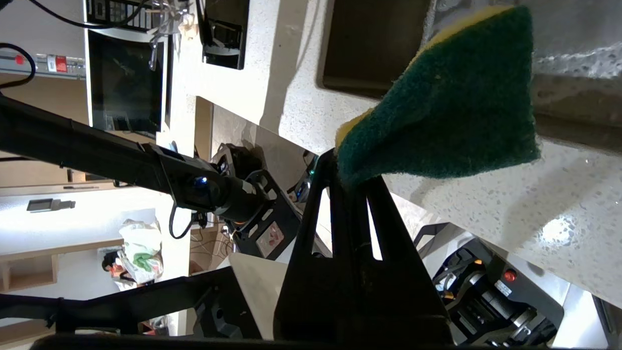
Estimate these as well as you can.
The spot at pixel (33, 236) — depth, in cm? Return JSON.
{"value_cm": 282.1}
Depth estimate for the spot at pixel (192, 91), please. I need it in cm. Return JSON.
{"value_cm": 106.9}
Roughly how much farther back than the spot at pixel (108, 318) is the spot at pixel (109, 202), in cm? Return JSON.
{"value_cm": 276.8}
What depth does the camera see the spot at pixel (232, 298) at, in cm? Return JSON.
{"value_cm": 29.9}
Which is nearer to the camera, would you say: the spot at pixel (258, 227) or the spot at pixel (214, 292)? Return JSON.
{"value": "spot at pixel (214, 292)"}
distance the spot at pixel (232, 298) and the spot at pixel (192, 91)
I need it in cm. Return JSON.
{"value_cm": 92.1}
